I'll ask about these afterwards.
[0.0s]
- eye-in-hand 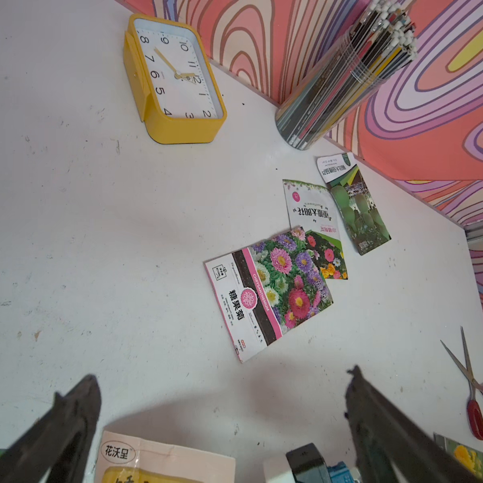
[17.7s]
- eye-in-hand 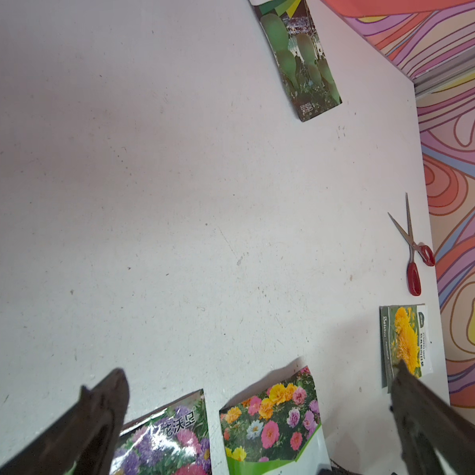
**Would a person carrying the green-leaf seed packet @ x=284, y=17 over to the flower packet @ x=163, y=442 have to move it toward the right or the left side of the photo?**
left

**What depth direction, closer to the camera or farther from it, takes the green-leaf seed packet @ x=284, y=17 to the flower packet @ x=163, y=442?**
closer

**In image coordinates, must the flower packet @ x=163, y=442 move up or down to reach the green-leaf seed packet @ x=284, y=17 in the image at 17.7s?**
up

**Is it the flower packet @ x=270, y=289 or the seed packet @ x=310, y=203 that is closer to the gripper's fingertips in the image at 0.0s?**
the flower packet

